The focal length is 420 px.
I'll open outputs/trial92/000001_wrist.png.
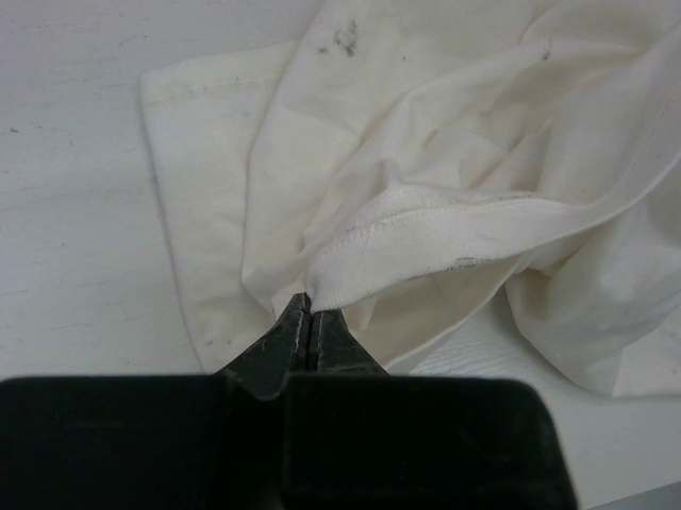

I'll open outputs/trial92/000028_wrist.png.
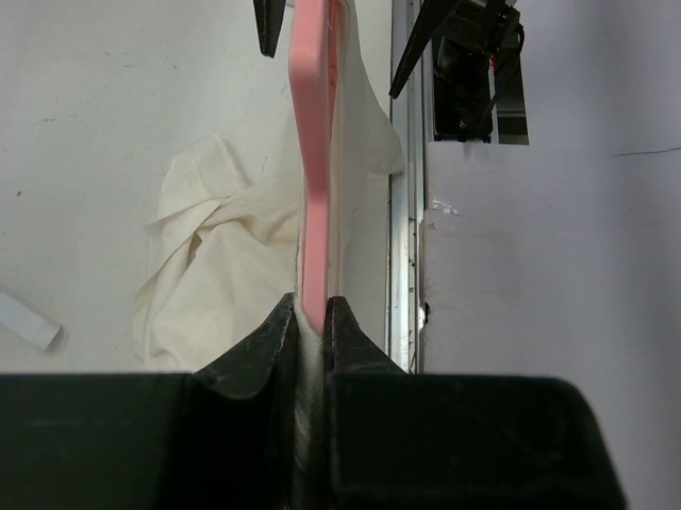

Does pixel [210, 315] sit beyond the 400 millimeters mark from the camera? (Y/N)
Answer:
Y
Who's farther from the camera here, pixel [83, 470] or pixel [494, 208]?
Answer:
Probably pixel [494, 208].
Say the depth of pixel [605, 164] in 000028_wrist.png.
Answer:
Estimated at 497 millimeters.
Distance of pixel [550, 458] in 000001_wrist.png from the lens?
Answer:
I'd say 31 millimeters.
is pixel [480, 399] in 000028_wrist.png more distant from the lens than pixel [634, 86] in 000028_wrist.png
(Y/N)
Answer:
N
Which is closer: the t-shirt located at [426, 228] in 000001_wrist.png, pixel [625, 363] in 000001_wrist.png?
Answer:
The t-shirt located at [426, 228] in 000001_wrist.png is nearer the lens.
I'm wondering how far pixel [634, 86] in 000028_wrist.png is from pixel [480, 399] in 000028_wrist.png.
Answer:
~655 millimeters
